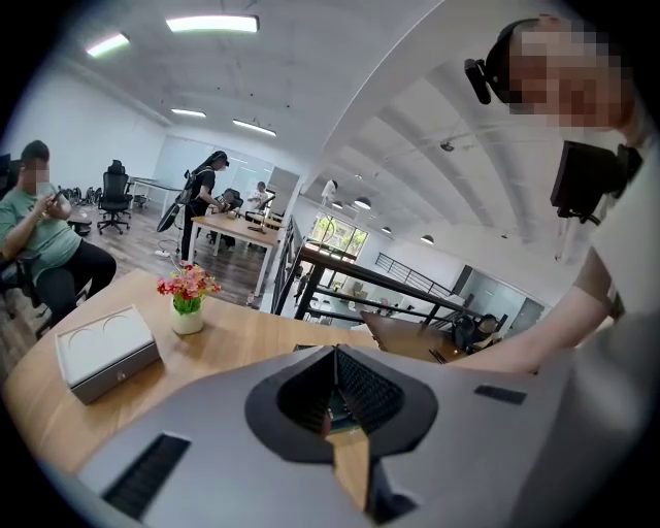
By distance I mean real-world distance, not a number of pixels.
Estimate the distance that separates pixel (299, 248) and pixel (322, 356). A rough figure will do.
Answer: 85 centimeters
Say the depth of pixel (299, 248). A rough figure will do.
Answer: 90 centimeters
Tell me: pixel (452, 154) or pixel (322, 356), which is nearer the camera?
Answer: pixel (322, 356)
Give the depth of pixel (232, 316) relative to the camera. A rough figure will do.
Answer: 52 centimeters
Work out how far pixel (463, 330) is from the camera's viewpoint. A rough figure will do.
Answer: 118 centimeters
